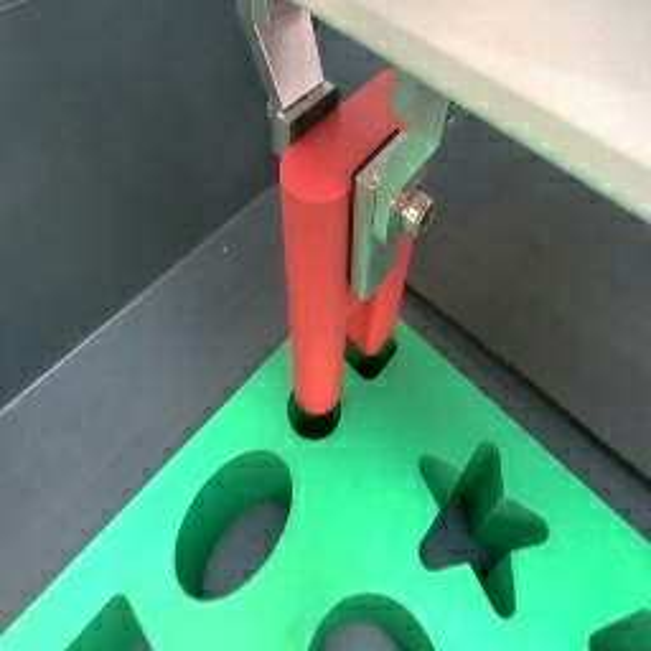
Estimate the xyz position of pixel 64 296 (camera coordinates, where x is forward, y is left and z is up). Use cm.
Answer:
(25.9, 16.7, 1.4)

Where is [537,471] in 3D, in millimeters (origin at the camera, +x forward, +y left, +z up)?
(181, -101, -50)

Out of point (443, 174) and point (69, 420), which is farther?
point (443, 174)

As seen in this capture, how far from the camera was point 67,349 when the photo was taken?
27.0cm

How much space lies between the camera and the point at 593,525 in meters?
0.169

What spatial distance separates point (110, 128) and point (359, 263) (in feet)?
0.666

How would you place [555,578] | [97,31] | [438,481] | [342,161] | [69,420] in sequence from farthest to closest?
[69,420], [97,31], [438,481], [555,578], [342,161]

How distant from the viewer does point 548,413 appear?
0.250 metres

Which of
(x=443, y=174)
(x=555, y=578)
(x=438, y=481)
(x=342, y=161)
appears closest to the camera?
(x=342, y=161)

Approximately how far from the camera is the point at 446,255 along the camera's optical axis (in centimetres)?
27.7

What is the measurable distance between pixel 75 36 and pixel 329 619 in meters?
0.261

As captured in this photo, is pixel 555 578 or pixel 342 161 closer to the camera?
pixel 342 161

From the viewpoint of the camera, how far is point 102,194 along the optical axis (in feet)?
0.841

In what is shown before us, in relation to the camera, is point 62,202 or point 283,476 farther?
point 62,202

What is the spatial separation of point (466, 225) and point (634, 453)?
0.460 feet

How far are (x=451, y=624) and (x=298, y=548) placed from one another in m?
0.063

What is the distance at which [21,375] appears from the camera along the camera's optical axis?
254 mm

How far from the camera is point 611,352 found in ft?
0.750

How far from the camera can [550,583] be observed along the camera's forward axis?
15.8 cm

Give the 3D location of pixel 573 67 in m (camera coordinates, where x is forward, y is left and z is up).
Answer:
(0.062, -0.040, 0.031)

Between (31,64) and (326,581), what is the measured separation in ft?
0.807

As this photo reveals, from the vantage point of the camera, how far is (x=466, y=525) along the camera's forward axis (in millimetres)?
217

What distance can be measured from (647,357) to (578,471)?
0.200ft
